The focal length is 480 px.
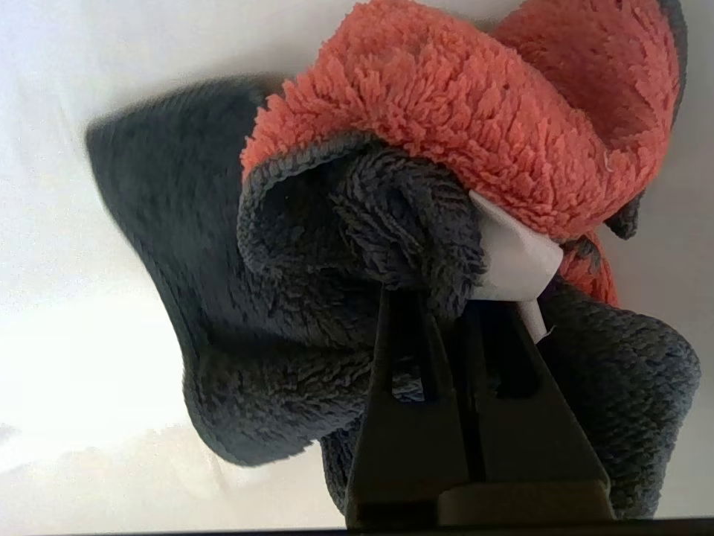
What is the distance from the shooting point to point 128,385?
19.3 cm

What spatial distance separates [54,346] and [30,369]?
0.013 m

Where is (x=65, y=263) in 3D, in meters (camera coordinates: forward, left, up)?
(0.174, 0.099, 0.002)

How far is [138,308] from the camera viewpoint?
0.604 ft

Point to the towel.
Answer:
[343,246]

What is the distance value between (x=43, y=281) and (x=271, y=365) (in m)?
0.094

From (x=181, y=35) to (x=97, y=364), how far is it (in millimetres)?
123

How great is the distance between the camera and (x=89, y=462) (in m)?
0.202

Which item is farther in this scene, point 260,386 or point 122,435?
point 122,435

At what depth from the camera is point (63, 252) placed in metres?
0.173

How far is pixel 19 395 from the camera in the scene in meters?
0.190

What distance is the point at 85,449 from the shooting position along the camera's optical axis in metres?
0.202

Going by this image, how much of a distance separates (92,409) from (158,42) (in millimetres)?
139

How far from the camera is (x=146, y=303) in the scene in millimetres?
183

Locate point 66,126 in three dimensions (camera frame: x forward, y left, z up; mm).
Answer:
(160, 91, 45)

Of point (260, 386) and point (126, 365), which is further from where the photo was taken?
point (126, 365)

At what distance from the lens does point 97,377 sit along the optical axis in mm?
192
